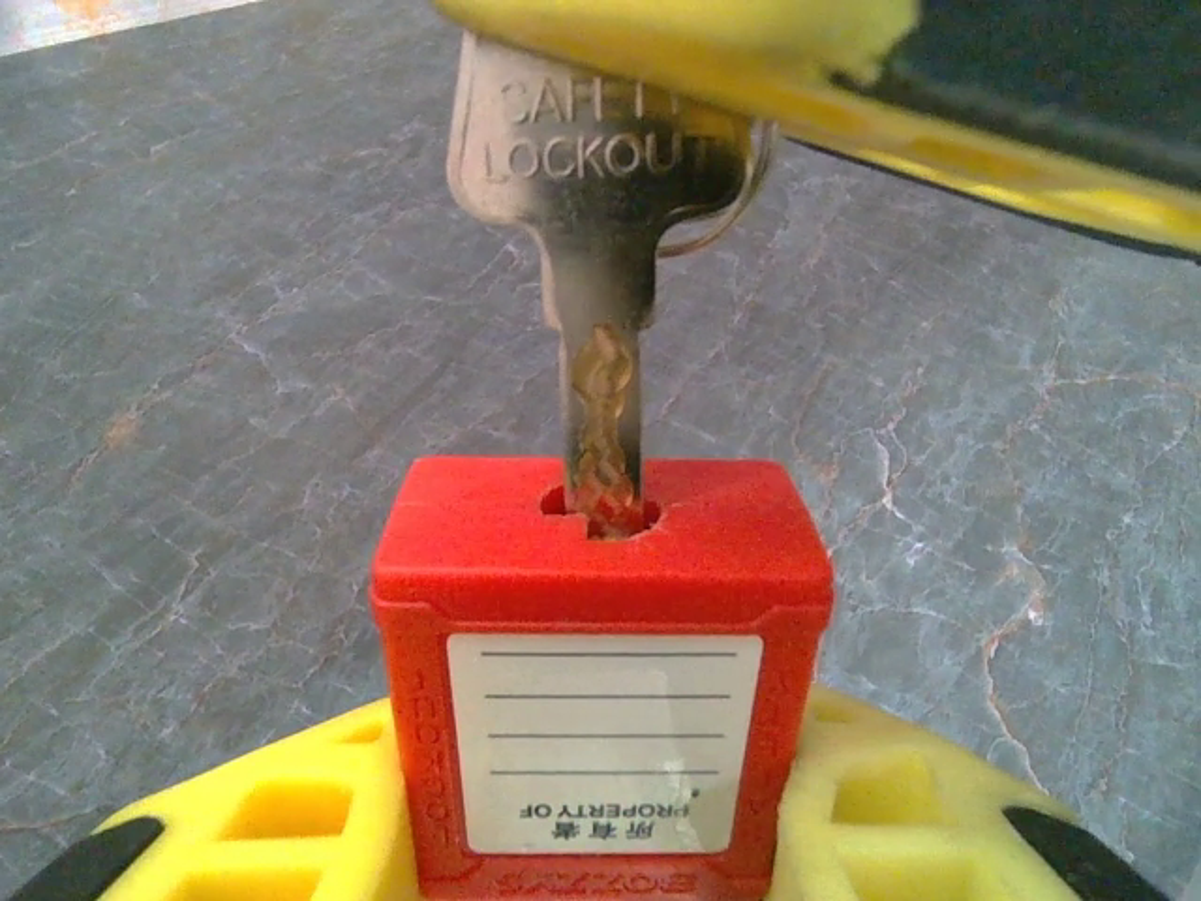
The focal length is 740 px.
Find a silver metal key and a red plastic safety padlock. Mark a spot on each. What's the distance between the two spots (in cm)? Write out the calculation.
Silver metal key: at (597, 282), depth ≈ 6.2 cm
Red plastic safety padlock: at (601, 686), depth ≈ 6.4 cm
Difference across the image ≈ 3.5 cm
Depth difference = 6.4 − 6.2 = 0.2 cm
Distance = √(difference across the image² + depth difference²) = √(3.5² + 0.2²) = 3.5 cm
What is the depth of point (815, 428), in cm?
32.1
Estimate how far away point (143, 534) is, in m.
0.265
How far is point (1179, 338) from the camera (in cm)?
37.8
